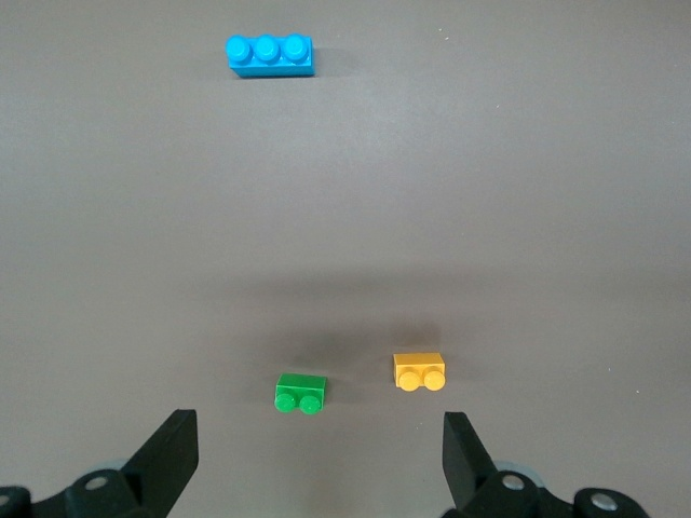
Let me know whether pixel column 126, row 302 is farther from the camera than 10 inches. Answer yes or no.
Yes.
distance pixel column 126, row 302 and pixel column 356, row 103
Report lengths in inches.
15.7 inches
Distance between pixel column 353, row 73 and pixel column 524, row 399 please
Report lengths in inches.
19.2 inches or so.
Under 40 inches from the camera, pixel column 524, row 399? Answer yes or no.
Yes.
